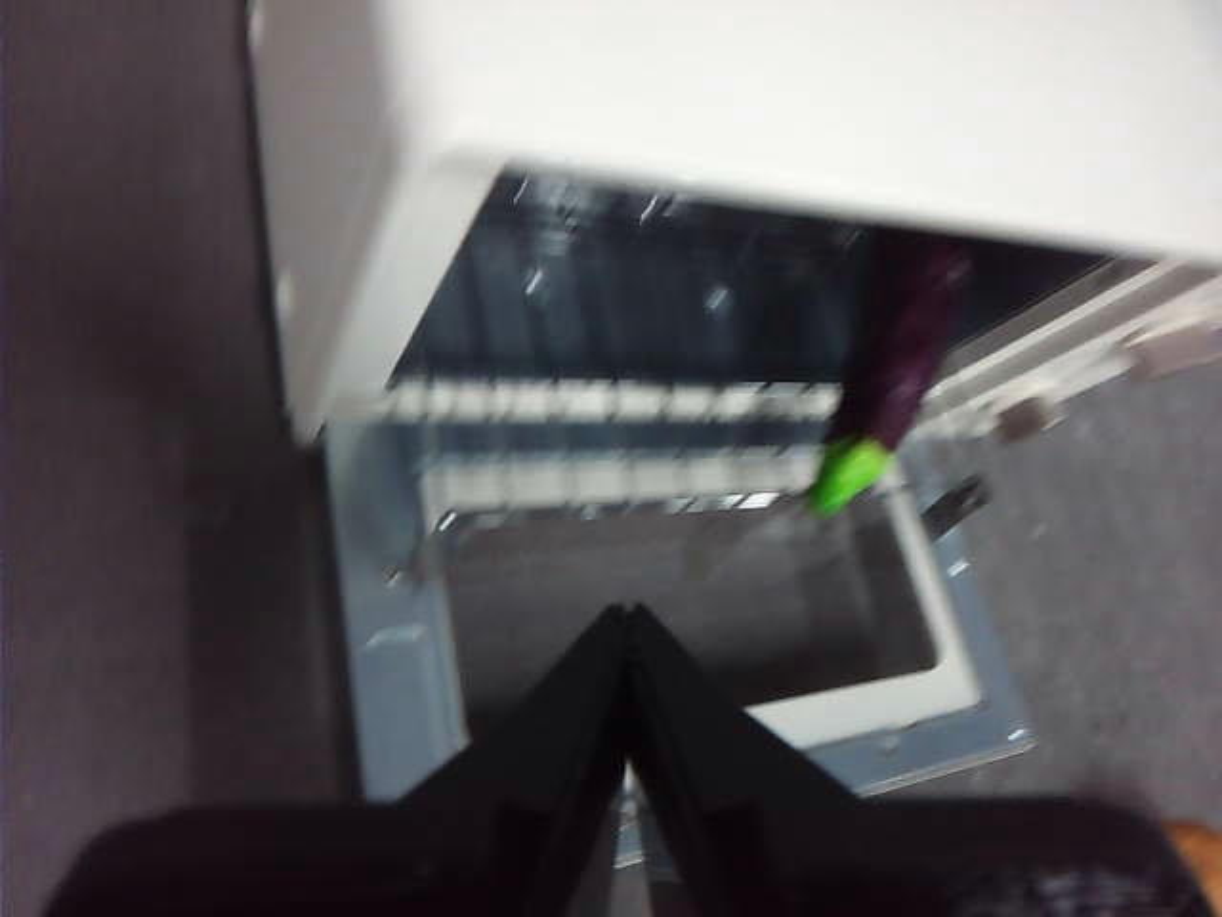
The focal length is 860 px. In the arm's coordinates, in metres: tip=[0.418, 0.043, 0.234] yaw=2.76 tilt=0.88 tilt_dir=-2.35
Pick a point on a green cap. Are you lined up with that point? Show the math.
Green cap: pixel (854, 463)
Spot straight below the gripper: (392, 775)
Gap right in the picture ≈ 0.149 m
Gap up in the picture ≈ 0.110 m
Picture right, in the arm's axes = (cos(yaw), sin(yaw)) = (cos(2.76), sin(2.76)) = (-0.928, 0.372)
Picture up, in the arm's axes = (-sin(yaw), cos(yaw)) = (-0.372, -0.928)
Move = gap right * picture right + gap up * picture up = 0.149 * (-0.928, 0.372) + 0.110 * (-0.372, -0.928) = (-0.179, -0.047) m
New position = tip + move = (0.418, 0.043) + (-0.179, -0.047) = (0.239, -0.004) m
Length of the move = sqrt((-0.179)^2 + (-0.047)^2) = 0.185 m
Lined up (within 0.02 m)? 0.185 >= 0.02, so no
